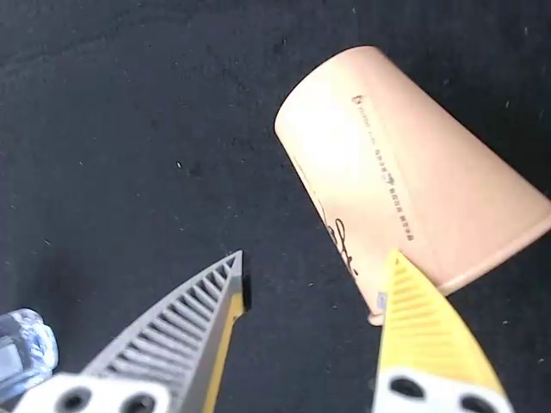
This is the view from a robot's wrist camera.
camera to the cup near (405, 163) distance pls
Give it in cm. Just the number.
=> 10.8
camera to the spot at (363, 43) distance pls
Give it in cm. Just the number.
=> 16.7
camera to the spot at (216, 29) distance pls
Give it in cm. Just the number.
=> 19.4
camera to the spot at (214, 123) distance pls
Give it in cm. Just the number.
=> 20.3
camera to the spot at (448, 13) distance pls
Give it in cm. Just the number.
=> 15.2
